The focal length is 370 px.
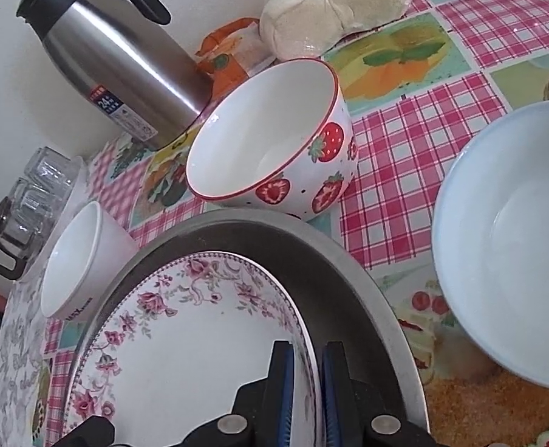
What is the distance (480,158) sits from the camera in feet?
0.433

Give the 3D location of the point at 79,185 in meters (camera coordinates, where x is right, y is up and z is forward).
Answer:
(-0.343, 0.071, 0.592)

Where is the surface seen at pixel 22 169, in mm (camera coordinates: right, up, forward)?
(-589, 137, 720)

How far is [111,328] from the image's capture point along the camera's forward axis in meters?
0.204

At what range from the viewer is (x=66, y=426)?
0.182 m

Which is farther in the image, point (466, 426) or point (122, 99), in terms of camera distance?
point (122, 99)

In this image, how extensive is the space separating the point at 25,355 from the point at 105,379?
384 mm

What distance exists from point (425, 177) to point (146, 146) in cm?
37.3

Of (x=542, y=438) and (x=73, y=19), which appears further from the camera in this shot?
(x=73, y=19)

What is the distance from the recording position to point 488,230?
134 millimetres

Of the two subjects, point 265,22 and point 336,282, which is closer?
point 336,282

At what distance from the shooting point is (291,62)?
0.773 feet

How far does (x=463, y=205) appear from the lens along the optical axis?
13.1 cm

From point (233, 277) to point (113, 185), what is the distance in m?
0.393

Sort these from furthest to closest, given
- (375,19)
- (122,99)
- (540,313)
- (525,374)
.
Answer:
(122,99), (375,19), (540,313), (525,374)

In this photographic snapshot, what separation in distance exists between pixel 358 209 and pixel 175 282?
4.52 inches

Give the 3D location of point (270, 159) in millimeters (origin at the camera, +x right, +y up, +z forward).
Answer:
(-3, 50, 285)

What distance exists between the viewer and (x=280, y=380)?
0.317 feet

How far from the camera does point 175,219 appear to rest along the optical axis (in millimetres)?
342

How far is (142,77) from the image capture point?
38.5cm

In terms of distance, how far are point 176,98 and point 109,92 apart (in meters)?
0.081

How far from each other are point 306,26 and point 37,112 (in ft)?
1.869

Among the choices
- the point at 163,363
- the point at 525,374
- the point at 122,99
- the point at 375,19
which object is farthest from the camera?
the point at 122,99
